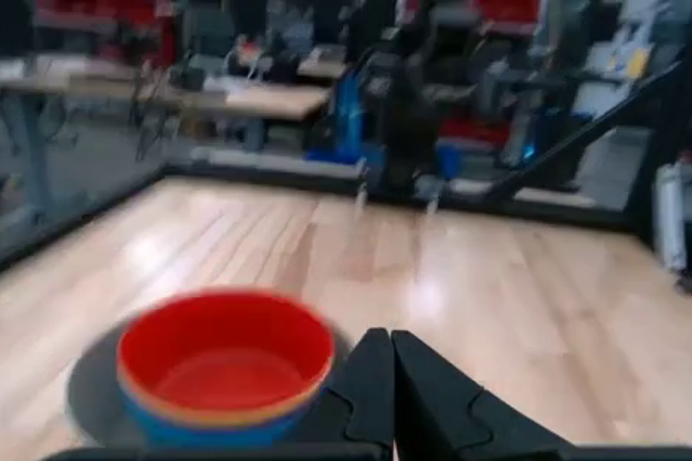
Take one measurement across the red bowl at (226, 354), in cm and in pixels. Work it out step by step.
True size ≈ 11.6 cm
Edge pixels: (119, 358), (331, 358)
Size in the image = 331 − 119 = 212 px
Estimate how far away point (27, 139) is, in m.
2.567
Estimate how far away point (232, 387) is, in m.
0.293
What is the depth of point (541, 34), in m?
3.769
